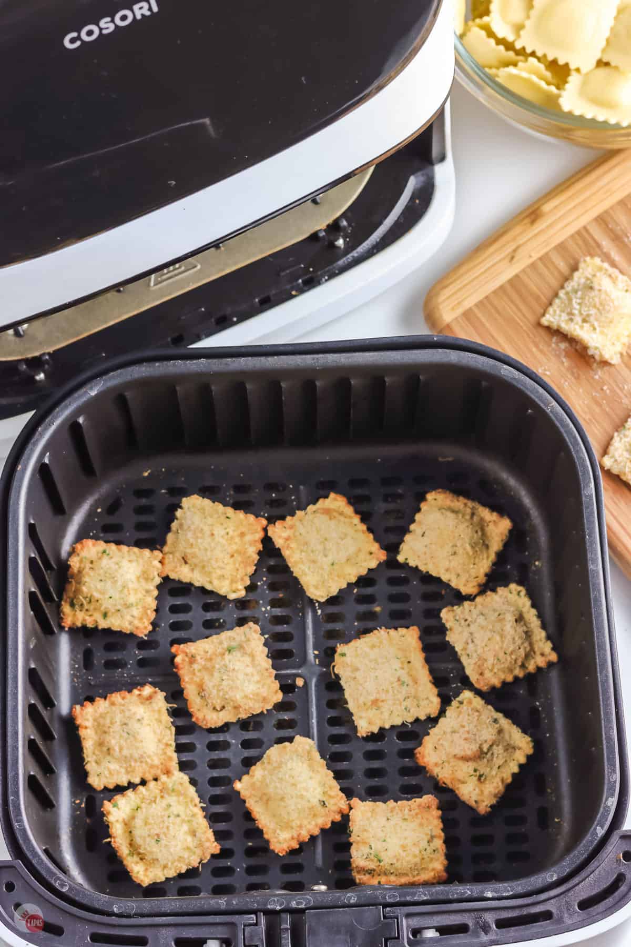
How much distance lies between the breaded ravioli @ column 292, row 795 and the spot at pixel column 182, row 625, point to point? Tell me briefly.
Looks like 0.09 metres.
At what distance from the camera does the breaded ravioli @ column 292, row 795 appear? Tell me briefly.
Maybe 0.70 metres.
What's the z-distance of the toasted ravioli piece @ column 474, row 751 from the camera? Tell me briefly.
Somewhere near 0.71 metres.
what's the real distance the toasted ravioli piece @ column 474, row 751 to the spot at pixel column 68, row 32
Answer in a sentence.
It comes to 0.34 metres.
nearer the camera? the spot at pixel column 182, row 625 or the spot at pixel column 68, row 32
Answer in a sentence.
The spot at pixel column 68, row 32 is in front.
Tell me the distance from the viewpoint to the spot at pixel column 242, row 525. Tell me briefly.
0.75 metres from the camera.
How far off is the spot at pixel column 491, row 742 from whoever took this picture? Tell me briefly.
0.71 metres or so.
